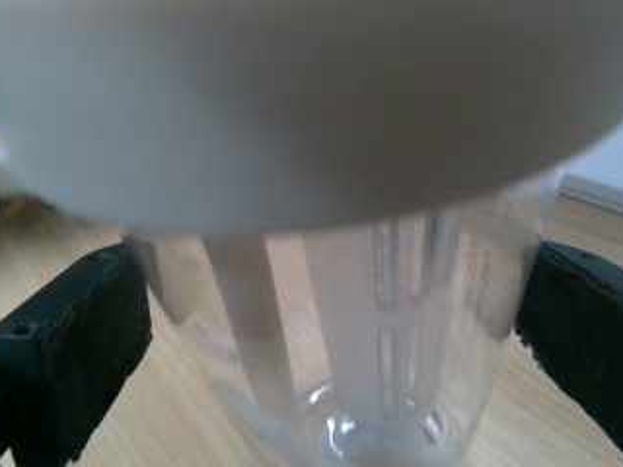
<question>Tell me how far into the scene the surface at [608, 250] sits, measured from the camera. Roughly is fine.</question>
<answer>217 millimetres</answer>
<question>Find the distance between the surface at [612, 244] and the camera. Roughly is fine.</question>
<answer>220 millimetres</answer>
<question>What's the range from the camera to the surface at [575, 224]? Roughly is fine.</question>
<answer>233 millimetres</answer>
<question>Guess how far the surface at [622, 207] is from the lens. Roughly is fine.</question>
<answer>231 millimetres</answer>
